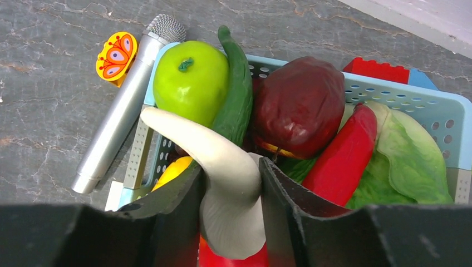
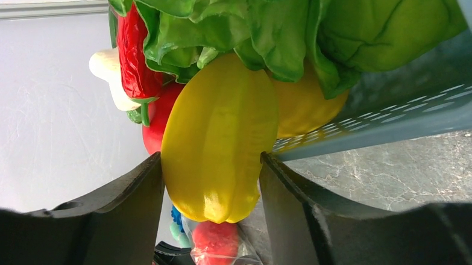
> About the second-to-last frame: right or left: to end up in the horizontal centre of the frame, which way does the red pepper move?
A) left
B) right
A
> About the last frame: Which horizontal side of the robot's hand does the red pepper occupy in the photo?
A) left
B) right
A
